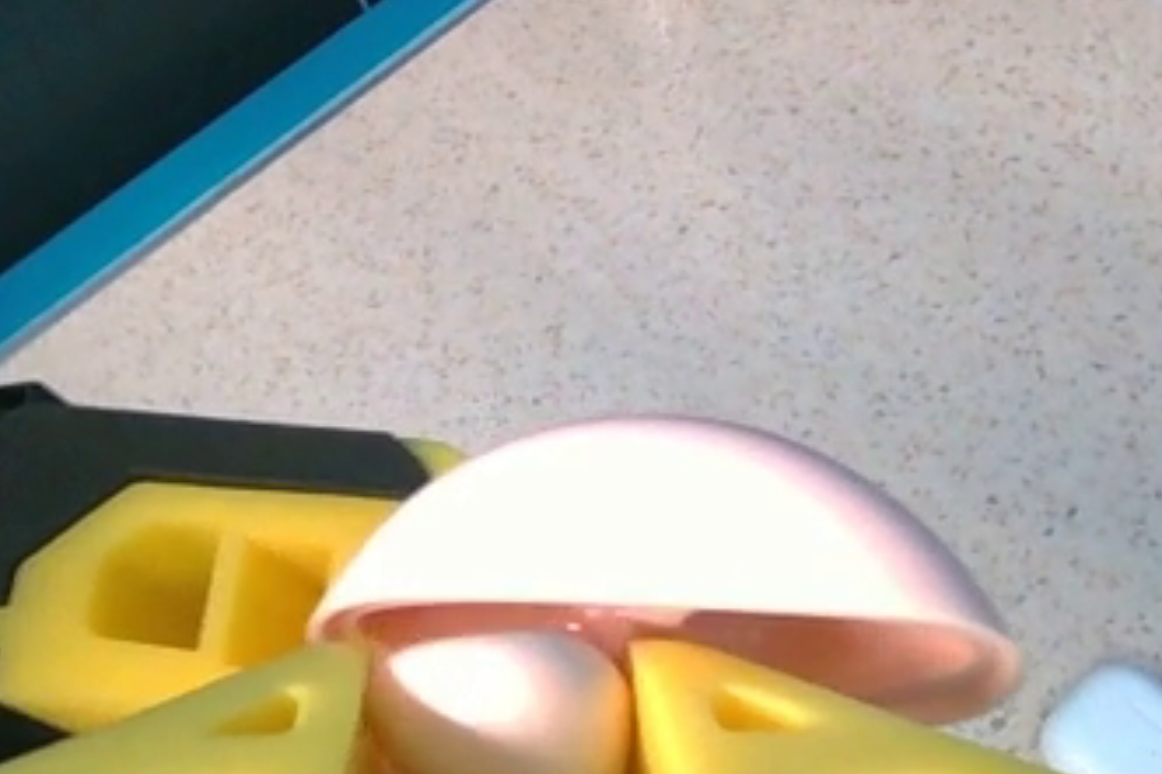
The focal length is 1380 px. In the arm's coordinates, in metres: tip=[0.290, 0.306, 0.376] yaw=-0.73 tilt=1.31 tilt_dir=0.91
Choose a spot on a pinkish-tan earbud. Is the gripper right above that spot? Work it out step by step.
Pinkish-tan earbud: at (505, 733)
Where the gripper would land: (501, 712)
Error right in the picture ≈ 0.002 m
Error up in the picture ≈ -0.007 m
Picture right, in the arm's axes = (cos(yaw), sin(yaw)) = (cos(-0.73), sin(-0.73)) = (0.745, -0.667)
Picture up, in the arm's axes = (-sin(yaw), cos(yaw)) = (0.667, 0.745)
Move = error right × picture right + error up × picture up = 0.002 × (0.745, -0.667) + (-0.007) × (0.667, 0.745) = (-0.003, -0.007) m
New position = tip + move = (0.290, 0.306) + (-0.003, -0.007) = (0.287, 0.299) m
Length of the move = √((-0.003)² + (-0.007)²) = 0.008 m
Lined up (within 0.02 m)? 0.008 < 0.02, so yes
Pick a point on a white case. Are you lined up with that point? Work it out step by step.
White case: at (1160, 744)
Where the gripper would land: (501, 712)
Error right in the picture ≈ 0.115 m
Error up in the picture ≈ 0.146 m, ignoring height (the point only appears below the landing spot because of the viewpoint)
Picture right, in the arm's axes = (cos(yaw), sin(yaw)) = (cos(-0.73), sin(-0.73)) = (0.745, -0.667)
Picture up, in the arm's axes = (-sin(yaw), cos(yaw)) = (0.667, 0.745)
Move = error right × picture right + error up × picture up = 0.115 × (0.745, -0.667) + 0.146 × (0.667, 0.745) = (0.183, 0.032) m
New position = tip + move = (0.290, 0.306) + (0.183, 0.032) = (0.473, 0.338) m
Length of the move = √(0.183² + 0.032²) = 0.186 m
Lined up (within 0.02 m)? 0.186 ≥ 0.02, so no
